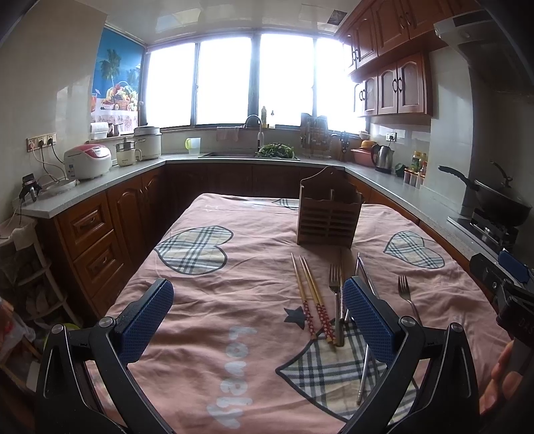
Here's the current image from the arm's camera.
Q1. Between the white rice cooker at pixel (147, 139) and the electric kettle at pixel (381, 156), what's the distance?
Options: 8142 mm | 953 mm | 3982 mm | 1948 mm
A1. 1948 mm

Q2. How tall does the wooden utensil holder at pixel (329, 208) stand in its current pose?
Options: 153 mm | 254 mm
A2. 153 mm

